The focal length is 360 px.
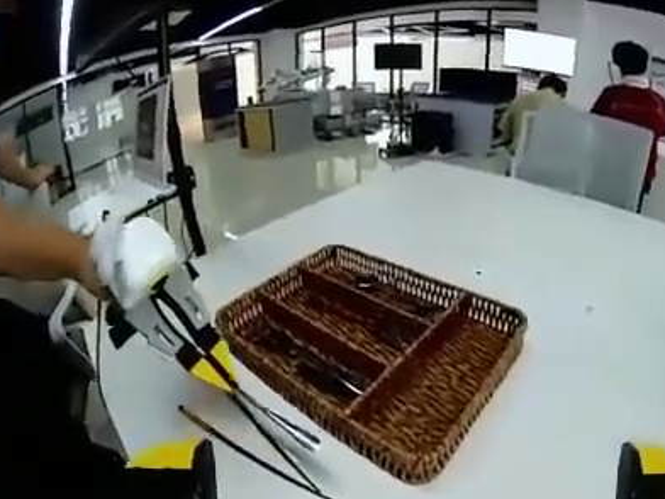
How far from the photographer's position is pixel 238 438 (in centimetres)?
35.1

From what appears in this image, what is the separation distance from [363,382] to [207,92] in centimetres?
694.3

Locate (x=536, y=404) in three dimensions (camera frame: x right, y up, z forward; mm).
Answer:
(233, -181, 338)

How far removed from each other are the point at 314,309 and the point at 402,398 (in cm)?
20.9

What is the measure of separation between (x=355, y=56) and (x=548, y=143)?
569.0 centimetres

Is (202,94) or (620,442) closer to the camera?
(620,442)

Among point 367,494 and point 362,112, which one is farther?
point 362,112

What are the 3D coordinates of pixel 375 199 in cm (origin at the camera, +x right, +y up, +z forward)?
(11.3, 13.4, 94.3)

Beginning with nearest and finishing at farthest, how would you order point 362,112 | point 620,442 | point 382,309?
1. point 620,442
2. point 382,309
3. point 362,112

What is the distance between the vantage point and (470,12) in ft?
15.02

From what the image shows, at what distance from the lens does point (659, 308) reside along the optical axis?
0.45m

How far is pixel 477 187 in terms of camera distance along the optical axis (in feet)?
3.21

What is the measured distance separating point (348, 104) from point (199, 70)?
302.2 centimetres

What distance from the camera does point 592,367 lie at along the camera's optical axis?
36.8 cm

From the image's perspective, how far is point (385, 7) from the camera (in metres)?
5.27

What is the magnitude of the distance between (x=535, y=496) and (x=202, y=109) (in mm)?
7091

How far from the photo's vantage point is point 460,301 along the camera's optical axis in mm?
451

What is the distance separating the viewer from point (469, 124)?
13.322 feet

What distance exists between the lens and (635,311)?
1.503 feet

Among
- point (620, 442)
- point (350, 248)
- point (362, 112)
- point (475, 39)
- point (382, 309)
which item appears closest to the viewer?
point (620, 442)

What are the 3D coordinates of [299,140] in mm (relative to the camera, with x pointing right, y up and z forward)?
(-544, 1643, 5229)

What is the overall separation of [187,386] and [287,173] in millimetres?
3943
